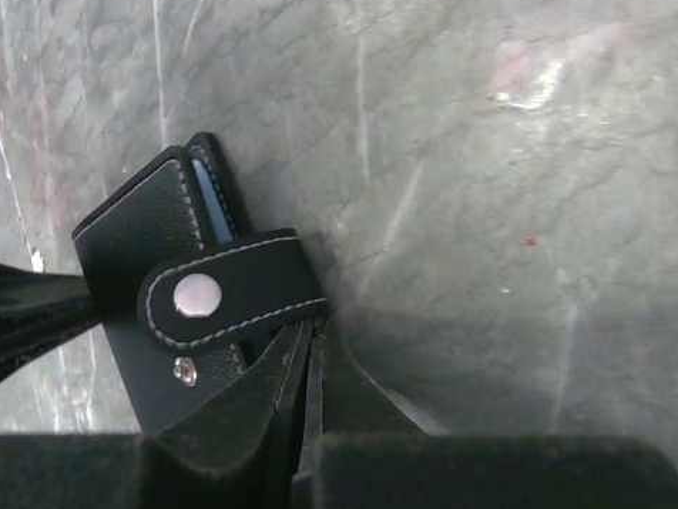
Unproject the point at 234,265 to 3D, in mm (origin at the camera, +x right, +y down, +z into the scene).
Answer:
(-25, 3, 146)

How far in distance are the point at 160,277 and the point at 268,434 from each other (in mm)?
76

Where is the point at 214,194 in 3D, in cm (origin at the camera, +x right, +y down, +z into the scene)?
(-3.3, -1.6, 16.2)

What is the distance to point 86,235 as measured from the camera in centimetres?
19.4

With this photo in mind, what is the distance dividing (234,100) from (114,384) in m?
0.131

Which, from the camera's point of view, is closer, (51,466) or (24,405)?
(51,466)

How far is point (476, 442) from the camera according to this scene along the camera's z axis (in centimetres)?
3.2

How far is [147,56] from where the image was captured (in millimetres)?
182

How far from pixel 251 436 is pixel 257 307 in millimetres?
68

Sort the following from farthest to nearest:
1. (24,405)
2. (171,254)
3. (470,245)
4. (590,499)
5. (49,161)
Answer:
(24,405) > (49,161) > (171,254) > (470,245) > (590,499)

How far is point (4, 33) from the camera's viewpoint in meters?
0.243

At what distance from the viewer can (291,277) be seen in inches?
5.77

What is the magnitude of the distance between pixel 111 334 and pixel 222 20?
0.332 ft

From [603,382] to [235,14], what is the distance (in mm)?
119

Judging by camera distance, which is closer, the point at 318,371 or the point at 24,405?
the point at 318,371

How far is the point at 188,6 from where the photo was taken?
0.546 ft

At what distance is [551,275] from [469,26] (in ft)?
0.160

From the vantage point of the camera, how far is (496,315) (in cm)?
12.3

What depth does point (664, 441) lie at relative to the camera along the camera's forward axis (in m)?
0.106

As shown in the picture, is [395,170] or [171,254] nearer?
[395,170]

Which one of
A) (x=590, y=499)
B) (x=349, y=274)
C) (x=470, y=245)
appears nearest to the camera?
(x=590, y=499)

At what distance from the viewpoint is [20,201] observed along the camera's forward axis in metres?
0.263

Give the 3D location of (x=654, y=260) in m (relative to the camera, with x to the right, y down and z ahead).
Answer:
(0.052, 0.001, 0.102)
